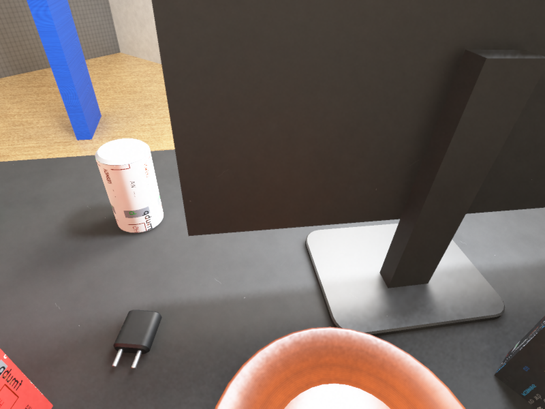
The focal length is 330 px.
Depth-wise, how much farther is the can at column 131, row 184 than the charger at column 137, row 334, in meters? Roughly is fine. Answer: around 0.08 m
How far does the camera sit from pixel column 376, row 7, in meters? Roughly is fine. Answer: around 0.23 m
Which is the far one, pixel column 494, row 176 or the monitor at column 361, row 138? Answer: pixel column 494, row 176
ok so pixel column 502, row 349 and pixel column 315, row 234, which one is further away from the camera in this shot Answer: pixel column 315, row 234
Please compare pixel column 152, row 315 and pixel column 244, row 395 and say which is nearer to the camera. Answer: pixel column 244, row 395
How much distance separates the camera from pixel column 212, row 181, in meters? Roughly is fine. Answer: around 0.30 m
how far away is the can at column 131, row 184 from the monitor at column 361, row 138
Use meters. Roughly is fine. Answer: around 0.29 m
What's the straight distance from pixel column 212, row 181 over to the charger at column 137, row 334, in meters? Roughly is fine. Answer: around 0.18 m
